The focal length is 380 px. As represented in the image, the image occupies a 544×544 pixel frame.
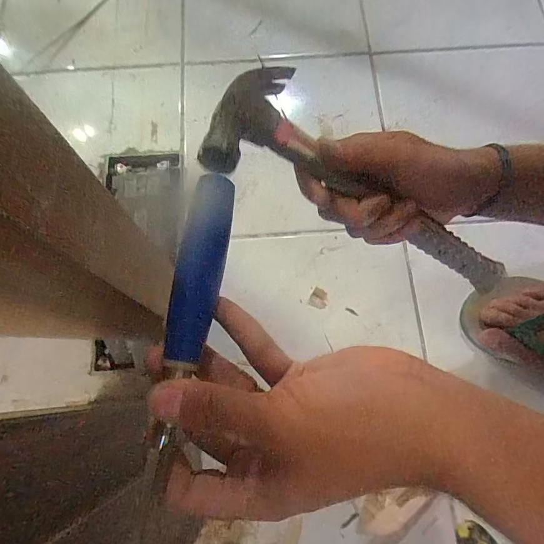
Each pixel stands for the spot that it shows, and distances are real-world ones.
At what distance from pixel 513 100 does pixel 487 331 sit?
1.265 ft

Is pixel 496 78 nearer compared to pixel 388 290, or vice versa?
pixel 388 290

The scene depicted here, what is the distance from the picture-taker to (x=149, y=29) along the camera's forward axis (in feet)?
2.108

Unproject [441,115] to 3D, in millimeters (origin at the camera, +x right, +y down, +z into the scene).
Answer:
(265, -245, 588)

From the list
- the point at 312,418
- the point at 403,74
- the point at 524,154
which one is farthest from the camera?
the point at 403,74

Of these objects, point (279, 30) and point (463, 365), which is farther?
point (279, 30)

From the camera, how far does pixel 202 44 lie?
1.984ft

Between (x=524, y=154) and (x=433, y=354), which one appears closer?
(x=524, y=154)

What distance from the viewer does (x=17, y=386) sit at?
17.94 inches

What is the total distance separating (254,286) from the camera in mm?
500

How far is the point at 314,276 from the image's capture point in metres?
0.491

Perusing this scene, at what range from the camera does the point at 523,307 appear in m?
0.445

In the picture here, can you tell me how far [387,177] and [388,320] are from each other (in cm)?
25.5

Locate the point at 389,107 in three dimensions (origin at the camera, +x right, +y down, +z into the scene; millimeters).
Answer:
(176, -246, 562)

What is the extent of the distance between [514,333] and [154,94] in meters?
0.579

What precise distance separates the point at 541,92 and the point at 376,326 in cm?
46.1

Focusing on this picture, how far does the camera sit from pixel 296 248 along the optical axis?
0.500 metres

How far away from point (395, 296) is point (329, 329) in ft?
0.309

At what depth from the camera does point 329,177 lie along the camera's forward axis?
0.871 ft

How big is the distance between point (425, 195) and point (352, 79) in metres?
0.433

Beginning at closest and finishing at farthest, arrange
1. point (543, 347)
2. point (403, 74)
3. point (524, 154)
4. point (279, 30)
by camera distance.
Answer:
1. point (524, 154)
2. point (543, 347)
3. point (403, 74)
4. point (279, 30)

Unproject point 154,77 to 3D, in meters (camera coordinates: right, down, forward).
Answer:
(-0.180, -0.296, 0.574)

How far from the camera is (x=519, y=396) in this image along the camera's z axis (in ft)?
1.458
